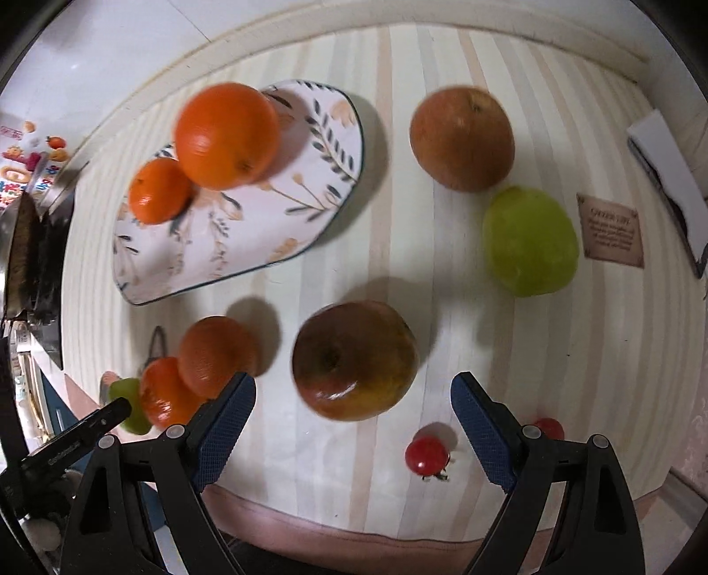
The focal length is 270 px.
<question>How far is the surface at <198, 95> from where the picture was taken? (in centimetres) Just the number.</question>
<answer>12.2</answer>
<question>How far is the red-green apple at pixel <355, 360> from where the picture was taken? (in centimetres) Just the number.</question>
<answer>11.6</answer>
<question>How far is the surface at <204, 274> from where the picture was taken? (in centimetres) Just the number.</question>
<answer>18.0</answer>
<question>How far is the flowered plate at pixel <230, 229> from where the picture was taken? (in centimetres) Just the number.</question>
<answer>19.1</answer>
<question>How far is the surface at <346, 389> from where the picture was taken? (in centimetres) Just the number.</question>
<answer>11.7</answer>
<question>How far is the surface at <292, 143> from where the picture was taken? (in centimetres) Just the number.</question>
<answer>18.1</answer>
